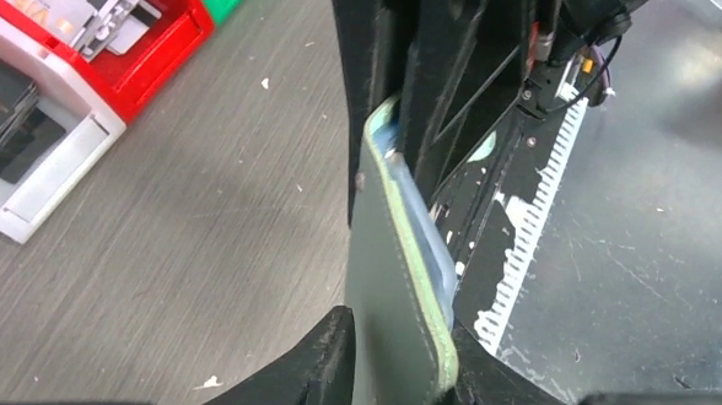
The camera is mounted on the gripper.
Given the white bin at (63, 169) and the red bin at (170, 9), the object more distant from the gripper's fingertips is the red bin.
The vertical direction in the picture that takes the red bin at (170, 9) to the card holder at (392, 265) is down.
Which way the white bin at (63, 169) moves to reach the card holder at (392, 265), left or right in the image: right.
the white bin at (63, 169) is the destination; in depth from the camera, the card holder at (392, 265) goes farther
